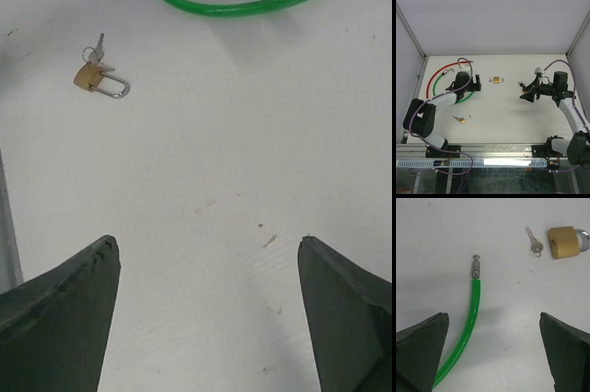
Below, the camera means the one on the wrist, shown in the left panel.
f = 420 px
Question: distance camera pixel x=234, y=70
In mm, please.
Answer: 431 mm

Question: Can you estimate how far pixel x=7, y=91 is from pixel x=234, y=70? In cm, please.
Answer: 31.6 cm

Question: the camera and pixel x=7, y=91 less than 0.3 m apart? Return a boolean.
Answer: False

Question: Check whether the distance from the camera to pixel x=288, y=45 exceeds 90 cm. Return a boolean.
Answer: False

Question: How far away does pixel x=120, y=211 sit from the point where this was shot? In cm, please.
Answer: 41.3 cm

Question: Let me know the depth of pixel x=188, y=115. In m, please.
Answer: 0.429 m

